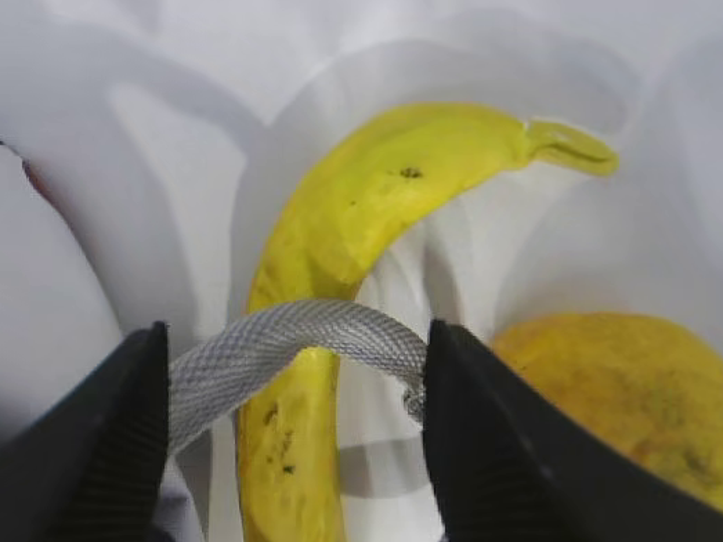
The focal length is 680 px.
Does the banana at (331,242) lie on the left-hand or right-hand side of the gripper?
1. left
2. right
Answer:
2
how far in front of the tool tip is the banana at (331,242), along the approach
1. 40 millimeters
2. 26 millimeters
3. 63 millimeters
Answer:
3
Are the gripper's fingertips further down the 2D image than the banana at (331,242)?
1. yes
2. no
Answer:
1
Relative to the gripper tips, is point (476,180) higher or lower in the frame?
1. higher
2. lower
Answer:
1
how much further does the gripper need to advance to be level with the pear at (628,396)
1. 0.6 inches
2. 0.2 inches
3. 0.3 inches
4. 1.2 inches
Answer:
4
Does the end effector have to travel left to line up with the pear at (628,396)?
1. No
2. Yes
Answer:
1
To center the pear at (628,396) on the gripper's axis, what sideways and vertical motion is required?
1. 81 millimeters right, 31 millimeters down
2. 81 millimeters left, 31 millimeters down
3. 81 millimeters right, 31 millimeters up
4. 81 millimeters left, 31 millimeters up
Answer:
1
